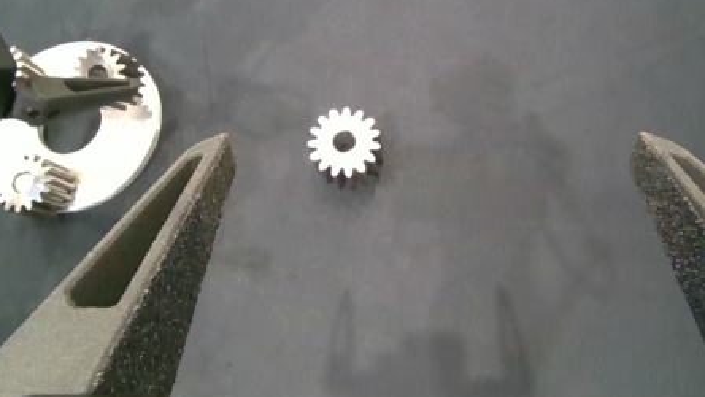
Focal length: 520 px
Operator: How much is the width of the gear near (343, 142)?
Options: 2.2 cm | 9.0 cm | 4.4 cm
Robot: 4.4 cm
